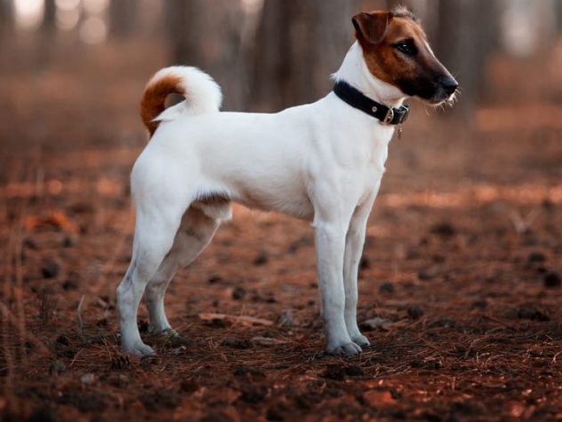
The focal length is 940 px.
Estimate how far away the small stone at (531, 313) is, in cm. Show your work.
Edge pixels: (516, 312), (549, 316)
Real size ≈ 19.0 cm
Size in pixels = √((549 − 516)² + (316 − 312)²) = 33 px
Depth = focal length × real size / size in pixels = 940 × 19.0 / 33 = 541.2 cm
